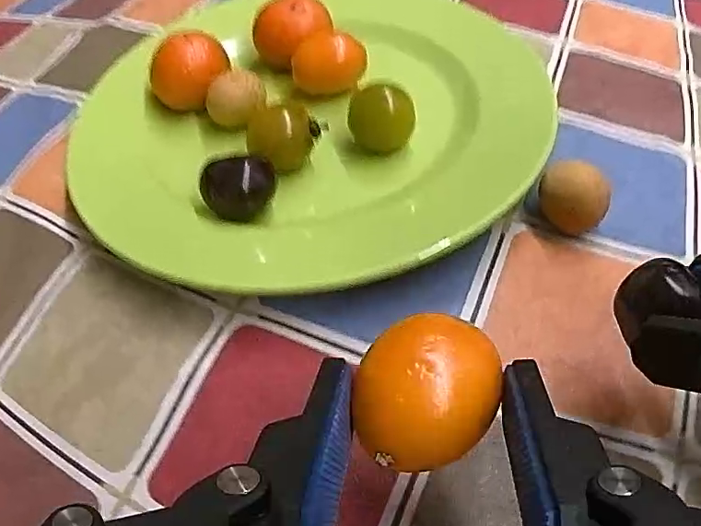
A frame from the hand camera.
Looking at the picture, what's the actual width of the green tomato located at [379, 114] (inches)?
Answer:
1.0 inches
What's the distance between the green tomato located at [379, 114] and the green plate located at [354, 218] (inches)?
Answer:
1.8 inches
The green tomato located at [379, 114] is how far from the camera (inches)?
Answer:
8.4 inches
please estimate depth for the green plate located at [354, 218]
(in inches)
Answer:
7.6 inches
